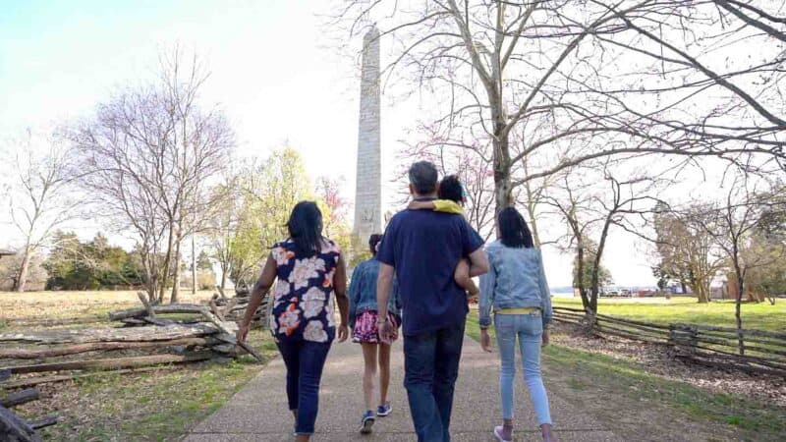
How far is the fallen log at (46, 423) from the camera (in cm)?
377.3
